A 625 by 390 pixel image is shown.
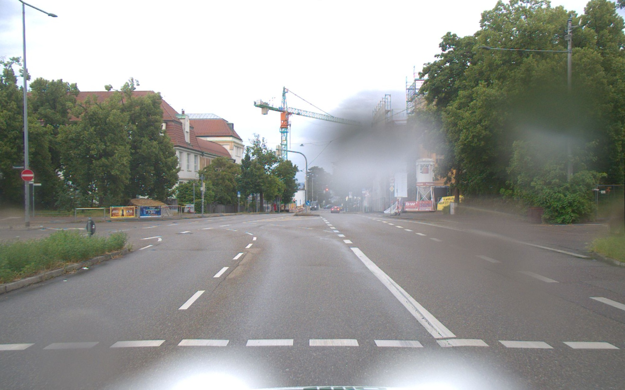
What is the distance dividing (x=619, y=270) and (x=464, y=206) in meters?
33.7

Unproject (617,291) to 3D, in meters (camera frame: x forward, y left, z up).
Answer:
(9.08, -5.17, -1.65)

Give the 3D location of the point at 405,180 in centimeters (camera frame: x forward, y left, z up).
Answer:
(6785, -1128, 140)

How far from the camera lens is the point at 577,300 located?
322 inches

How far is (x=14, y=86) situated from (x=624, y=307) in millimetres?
50359

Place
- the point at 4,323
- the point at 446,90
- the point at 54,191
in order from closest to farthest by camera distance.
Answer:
the point at 4,323
the point at 446,90
the point at 54,191

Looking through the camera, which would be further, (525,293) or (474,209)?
(474,209)

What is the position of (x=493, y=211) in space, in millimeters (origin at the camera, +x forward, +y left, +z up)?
(37188, -12442, -1315)

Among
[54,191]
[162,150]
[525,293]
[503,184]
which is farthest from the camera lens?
[162,150]

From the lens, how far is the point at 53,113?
52.8m

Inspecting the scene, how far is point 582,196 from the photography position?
29.0m

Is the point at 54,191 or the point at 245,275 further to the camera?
the point at 54,191

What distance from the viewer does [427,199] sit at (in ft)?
220

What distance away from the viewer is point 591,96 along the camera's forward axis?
111ft

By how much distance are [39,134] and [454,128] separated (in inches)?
1391

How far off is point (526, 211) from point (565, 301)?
963 inches

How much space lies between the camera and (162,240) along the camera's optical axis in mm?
19718

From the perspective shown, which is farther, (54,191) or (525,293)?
(54,191)

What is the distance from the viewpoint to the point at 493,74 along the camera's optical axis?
3611cm

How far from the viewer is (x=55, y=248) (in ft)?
37.3

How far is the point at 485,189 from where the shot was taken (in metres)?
40.2

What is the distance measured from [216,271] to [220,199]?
6662 cm

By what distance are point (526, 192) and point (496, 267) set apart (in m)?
20.4
